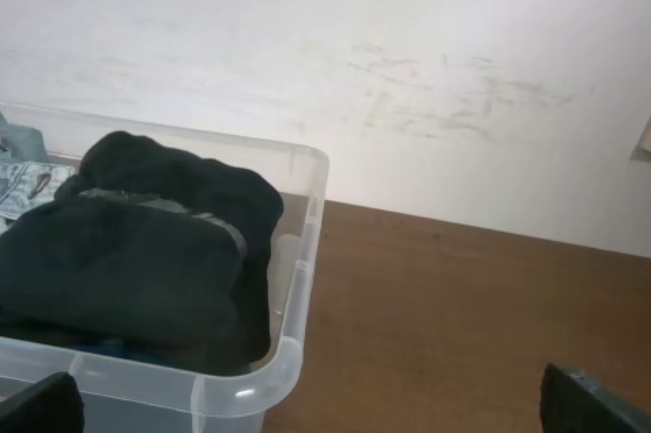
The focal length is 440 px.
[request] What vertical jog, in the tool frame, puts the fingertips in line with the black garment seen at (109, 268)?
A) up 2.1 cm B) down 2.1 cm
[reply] B) down 2.1 cm
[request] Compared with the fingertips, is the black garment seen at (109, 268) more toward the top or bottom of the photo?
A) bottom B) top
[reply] B) top
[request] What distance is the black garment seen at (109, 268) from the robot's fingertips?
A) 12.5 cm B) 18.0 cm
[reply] A) 12.5 cm
